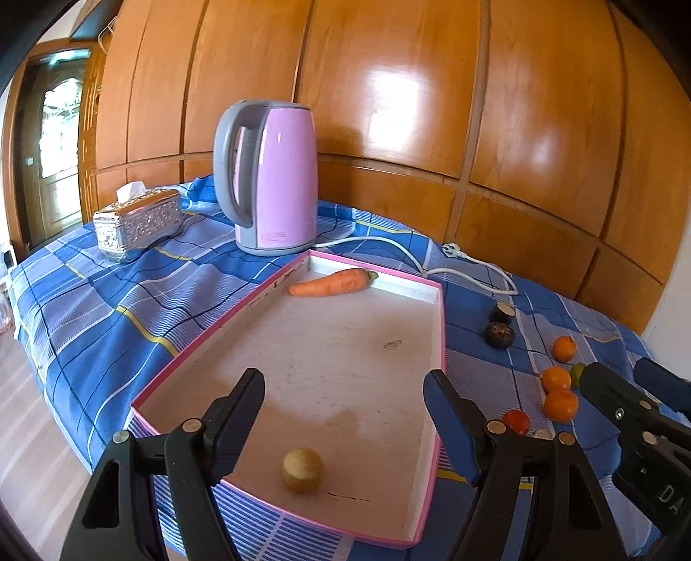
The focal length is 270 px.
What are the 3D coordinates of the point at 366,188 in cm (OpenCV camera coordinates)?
(5.1, -24.2, 53.4)

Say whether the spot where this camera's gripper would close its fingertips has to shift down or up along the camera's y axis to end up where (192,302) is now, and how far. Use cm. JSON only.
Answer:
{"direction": "up", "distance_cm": 3.3}

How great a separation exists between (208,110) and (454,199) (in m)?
0.680

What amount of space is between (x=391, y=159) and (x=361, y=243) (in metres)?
0.197

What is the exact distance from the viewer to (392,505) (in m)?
0.126

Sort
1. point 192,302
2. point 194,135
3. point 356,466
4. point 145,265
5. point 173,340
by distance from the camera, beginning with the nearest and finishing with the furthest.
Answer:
point 356,466 < point 173,340 < point 192,302 < point 145,265 < point 194,135

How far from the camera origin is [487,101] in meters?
0.359

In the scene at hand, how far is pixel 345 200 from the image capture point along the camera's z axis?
56.0cm

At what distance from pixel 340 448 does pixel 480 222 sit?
1.705 feet

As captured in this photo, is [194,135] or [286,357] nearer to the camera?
[286,357]

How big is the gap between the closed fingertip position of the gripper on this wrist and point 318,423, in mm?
72

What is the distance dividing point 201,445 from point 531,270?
2.154 ft

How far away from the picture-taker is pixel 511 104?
34.2 centimetres

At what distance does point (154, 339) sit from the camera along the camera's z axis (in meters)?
0.213

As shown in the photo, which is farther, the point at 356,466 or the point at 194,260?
the point at 194,260

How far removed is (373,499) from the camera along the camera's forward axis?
0.425 ft

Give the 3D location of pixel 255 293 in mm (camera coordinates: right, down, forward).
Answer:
(-90, -8, 262)

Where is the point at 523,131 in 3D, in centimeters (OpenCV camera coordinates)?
(36.7, -34.5, 36.4)

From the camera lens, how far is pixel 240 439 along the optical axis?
0.249 feet

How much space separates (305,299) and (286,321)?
4.7 centimetres

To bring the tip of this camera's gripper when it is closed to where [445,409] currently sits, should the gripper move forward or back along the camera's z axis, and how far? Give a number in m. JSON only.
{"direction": "back", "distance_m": 0.042}

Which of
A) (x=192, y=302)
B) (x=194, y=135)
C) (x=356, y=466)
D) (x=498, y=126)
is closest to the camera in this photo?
(x=356, y=466)

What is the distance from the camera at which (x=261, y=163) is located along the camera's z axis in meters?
0.328

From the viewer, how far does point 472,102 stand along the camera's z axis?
373 millimetres

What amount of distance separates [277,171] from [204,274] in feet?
0.583

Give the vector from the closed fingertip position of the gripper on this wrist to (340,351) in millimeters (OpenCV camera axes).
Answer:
(-3, 12, 116)

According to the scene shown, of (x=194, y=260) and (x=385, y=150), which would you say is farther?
(x=385, y=150)
